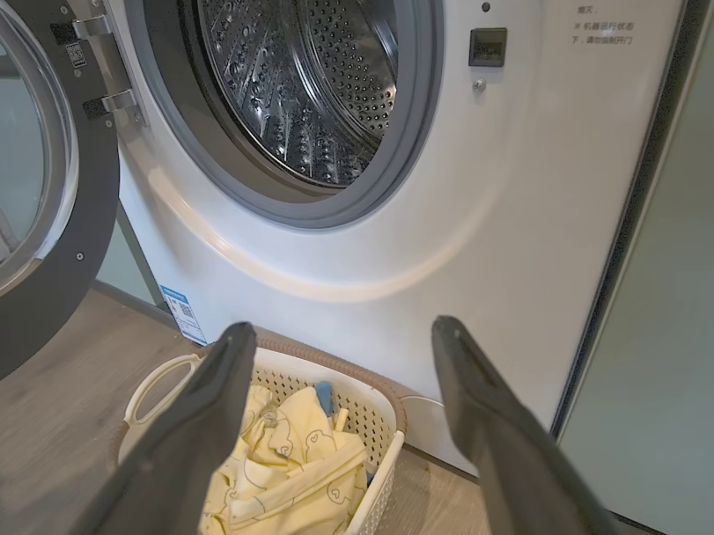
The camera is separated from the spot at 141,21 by 0.402 meters.
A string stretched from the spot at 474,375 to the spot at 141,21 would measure 0.471 meters.
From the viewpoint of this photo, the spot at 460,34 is 0.269 meters away.
